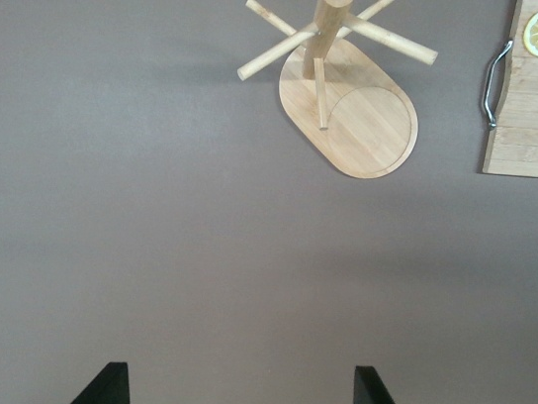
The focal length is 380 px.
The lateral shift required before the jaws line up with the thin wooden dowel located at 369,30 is 0.09 m right.
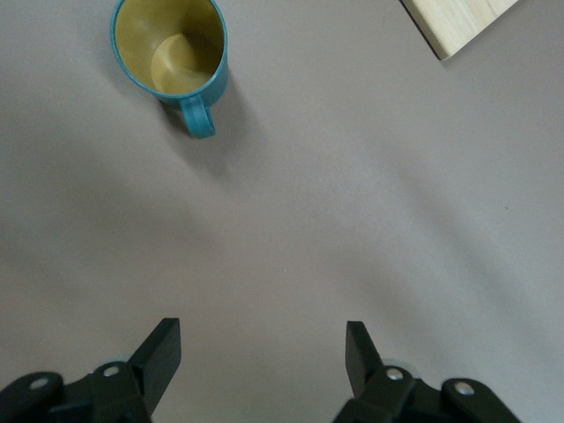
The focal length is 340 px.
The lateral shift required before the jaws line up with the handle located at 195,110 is 0.06 m left.
